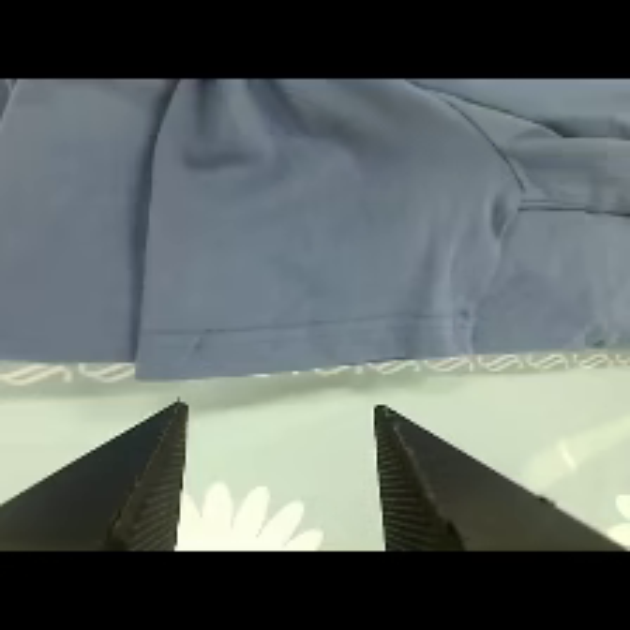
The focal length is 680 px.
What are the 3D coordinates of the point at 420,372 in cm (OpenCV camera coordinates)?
(6.7, 2.5, 35.7)

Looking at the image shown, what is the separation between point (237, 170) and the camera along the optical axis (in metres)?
0.303

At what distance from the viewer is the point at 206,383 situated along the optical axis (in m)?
0.309

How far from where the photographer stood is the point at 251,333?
0.315m

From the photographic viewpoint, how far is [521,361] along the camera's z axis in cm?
38.4

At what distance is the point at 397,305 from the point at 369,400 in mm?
51

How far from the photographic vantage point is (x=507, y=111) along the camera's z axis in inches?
14.30

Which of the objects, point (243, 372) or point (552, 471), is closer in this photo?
point (243, 372)

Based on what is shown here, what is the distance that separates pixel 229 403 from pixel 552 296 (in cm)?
20.0

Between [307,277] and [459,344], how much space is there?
3.87 inches

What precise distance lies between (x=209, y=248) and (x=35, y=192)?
0.248ft

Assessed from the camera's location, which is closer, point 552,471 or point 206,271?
point 206,271

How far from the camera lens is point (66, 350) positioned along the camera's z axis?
28.3 cm

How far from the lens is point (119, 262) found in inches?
11.37

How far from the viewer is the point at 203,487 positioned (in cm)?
31.1

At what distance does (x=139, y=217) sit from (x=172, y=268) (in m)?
0.026

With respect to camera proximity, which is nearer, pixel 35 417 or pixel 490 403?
pixel 35 417

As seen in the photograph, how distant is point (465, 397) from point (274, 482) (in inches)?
4.64

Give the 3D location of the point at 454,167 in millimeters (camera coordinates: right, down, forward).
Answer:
(83, -82, 350)

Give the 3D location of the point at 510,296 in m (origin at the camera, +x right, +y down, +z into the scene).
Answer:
(0.121, -0.016, 0.376)

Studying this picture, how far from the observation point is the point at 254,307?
0.314m
